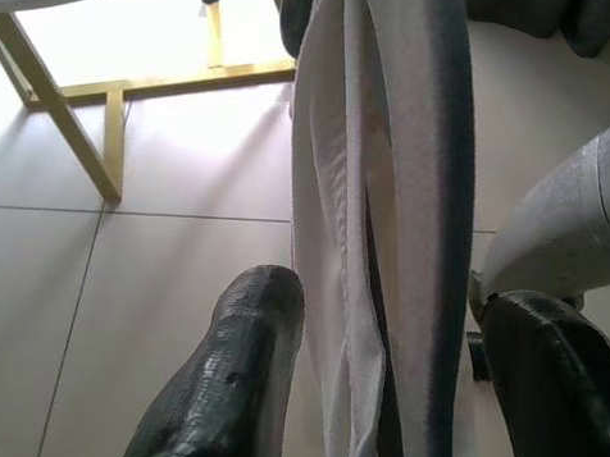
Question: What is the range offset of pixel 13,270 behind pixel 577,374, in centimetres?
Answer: about 82.4 centimeters

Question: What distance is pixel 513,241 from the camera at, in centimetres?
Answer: about 38.0 centimeters

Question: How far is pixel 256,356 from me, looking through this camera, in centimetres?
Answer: about 6.8 centimeters

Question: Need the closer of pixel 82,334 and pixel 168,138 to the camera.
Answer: pixel 82,334

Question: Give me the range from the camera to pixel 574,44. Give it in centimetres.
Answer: about 103.0 centimeters

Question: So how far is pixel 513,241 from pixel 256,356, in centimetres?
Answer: about 35.2 centimeters

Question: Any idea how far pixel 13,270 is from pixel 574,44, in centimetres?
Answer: about 114.2 centimeters

